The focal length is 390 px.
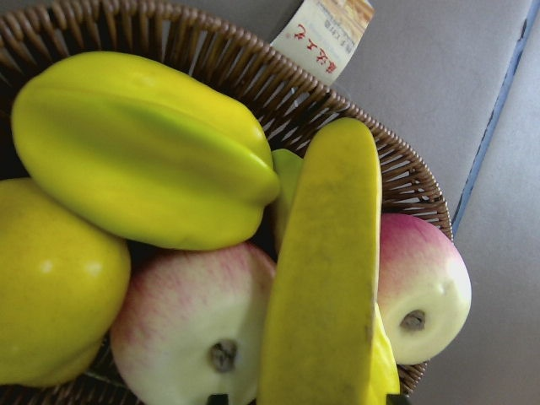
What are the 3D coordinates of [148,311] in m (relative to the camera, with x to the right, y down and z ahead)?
(-0.046, 0.041, 0.146)

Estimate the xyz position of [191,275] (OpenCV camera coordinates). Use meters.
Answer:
(-0.031, 0.029, 0.151)

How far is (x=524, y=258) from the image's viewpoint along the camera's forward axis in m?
0.372

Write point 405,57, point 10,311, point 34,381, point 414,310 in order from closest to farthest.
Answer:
1. point 10,311
2. point 34,381
3. point 414,310
4. point 405,57

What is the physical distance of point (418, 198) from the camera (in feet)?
0.793

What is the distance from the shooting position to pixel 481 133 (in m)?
0.308

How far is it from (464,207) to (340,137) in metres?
0.200

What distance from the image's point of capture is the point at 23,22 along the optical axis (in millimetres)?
128

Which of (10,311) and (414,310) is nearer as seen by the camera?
(10,311)

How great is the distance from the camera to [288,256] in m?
0.143

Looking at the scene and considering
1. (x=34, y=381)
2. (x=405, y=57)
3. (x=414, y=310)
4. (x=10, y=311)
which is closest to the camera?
(x=10, y=311)

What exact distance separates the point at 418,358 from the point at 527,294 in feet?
0.852

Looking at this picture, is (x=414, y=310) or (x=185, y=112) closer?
(x=185, y=112)

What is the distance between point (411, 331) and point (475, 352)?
226 millimetres

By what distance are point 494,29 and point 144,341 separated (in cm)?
31.7

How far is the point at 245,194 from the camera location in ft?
0.519

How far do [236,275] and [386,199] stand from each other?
0.130 meters

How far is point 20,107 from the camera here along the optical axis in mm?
123

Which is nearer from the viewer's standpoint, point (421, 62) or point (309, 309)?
point (309, 309)

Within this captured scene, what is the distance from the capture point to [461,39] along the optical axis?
0.278m

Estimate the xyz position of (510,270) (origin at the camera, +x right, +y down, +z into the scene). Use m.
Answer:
(0.225, 0.065, 0.366)

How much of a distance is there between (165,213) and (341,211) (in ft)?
0.212

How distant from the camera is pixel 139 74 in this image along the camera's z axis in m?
0.141
